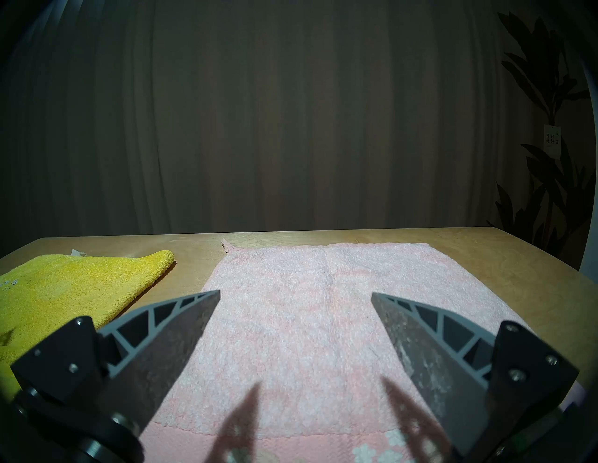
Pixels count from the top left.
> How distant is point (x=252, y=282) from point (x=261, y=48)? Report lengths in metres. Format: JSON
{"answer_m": 0.963}
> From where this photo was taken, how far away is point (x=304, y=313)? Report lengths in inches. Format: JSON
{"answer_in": 8.5}
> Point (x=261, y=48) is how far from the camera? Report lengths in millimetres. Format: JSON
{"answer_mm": 822}
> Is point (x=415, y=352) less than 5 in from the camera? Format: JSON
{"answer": true}
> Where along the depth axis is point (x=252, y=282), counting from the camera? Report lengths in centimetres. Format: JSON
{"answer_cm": 27.3}
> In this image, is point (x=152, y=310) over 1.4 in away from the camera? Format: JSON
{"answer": true}
